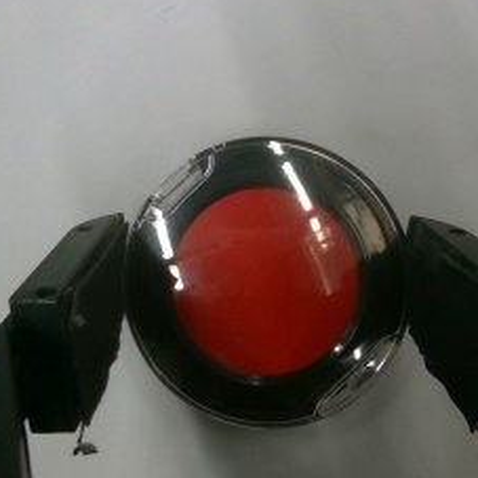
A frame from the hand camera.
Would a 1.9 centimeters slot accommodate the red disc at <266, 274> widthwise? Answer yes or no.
No
